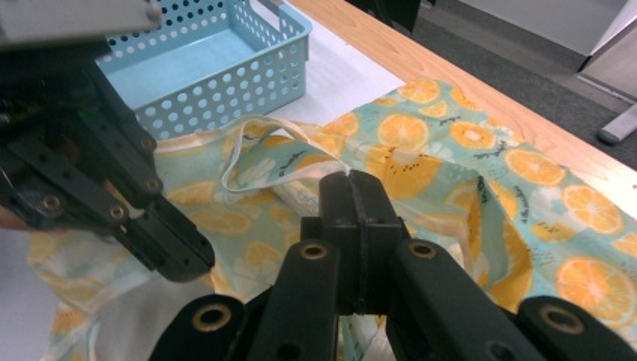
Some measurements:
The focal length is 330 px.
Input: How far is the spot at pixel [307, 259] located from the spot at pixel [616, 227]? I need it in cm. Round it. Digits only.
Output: 32
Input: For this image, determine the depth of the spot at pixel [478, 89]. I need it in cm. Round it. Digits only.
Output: 41
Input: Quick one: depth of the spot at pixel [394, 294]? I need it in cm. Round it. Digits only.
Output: 8
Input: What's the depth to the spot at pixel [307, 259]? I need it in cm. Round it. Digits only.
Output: 7
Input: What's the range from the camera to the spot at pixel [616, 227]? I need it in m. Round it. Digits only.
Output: 0.27
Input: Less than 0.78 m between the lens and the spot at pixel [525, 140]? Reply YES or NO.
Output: YES
